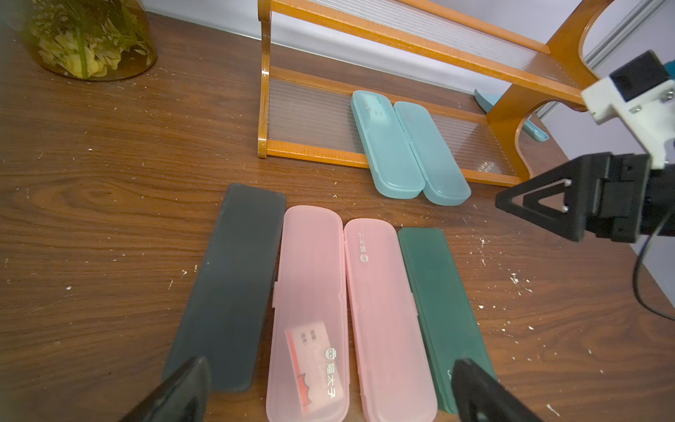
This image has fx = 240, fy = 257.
Is the black case at column 233, row 277 beyond where the jaws end up after a 24 centimeters advance along their pointing direction? Return a boolean.
Answer:
False
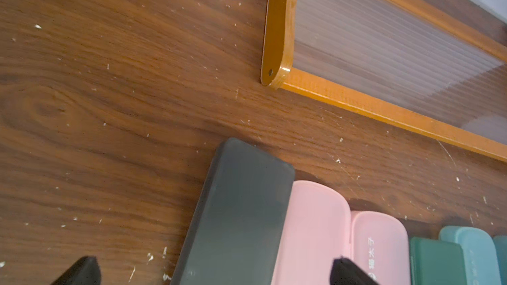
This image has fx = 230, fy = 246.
Is the black case at column 241, row 212 beyond where the jaws end up after a 10 centimeters advance along their pointing direction? Return a boolean.
Answer:
False
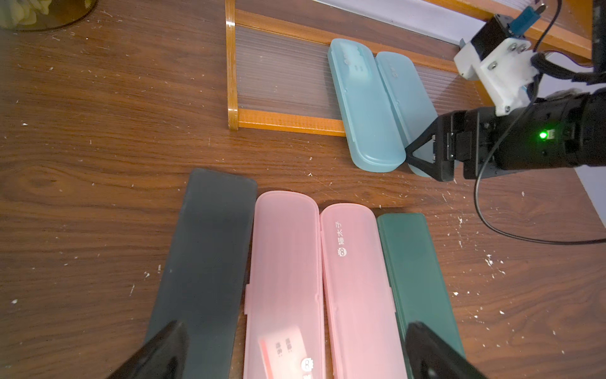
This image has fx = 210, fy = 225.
Is the black case at column 210, row 256 beyond where the jaws end up after a 5 centimeters advance along their pointing direction? Return a boolean.
Answer:
True
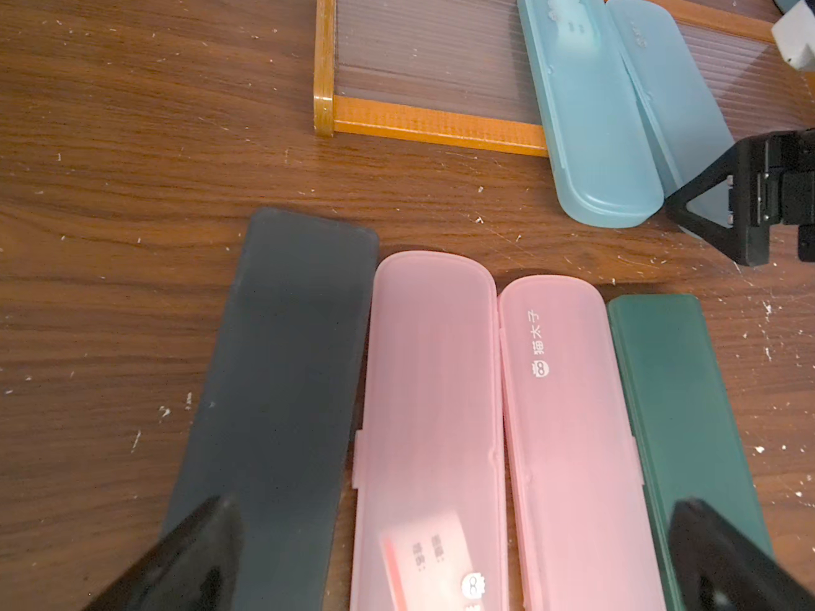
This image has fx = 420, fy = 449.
Is the pink cases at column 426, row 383 beyond where the jaws end up after a 20 centimeters advance along their pointing direction? Return a boolean.
Answer:
False
